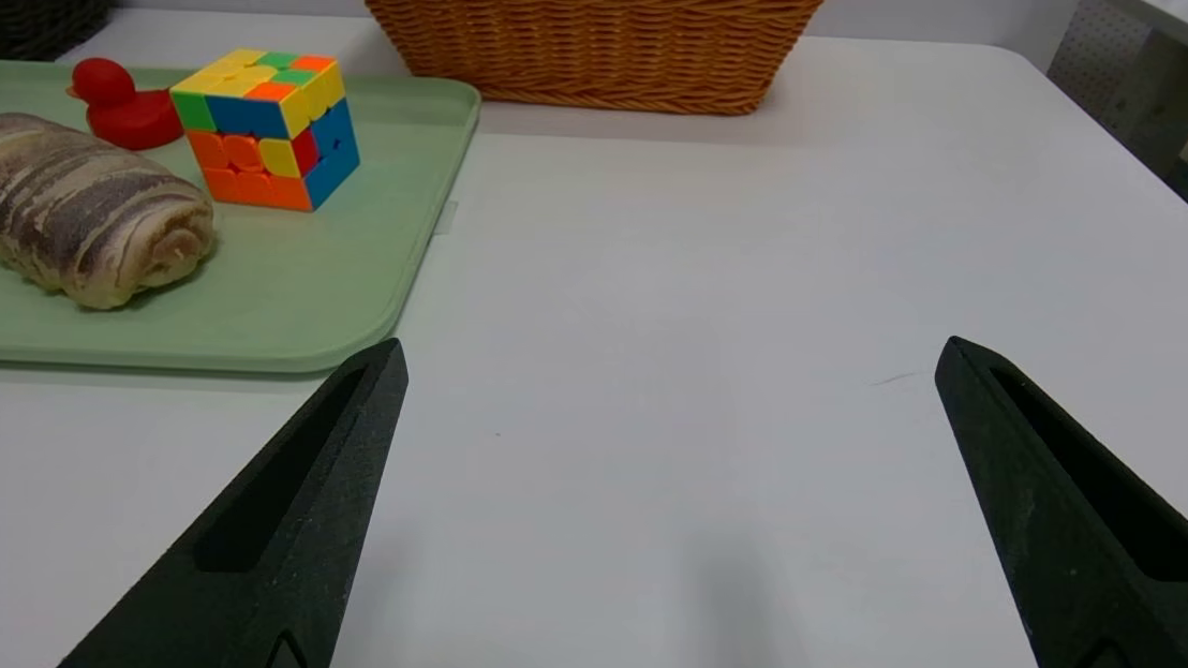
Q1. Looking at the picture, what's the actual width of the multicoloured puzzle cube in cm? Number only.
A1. 7.5

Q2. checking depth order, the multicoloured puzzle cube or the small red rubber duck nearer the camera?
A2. multicoloured puzzle cube

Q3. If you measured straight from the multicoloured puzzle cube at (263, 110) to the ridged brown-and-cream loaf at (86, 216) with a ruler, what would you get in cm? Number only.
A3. 8.5

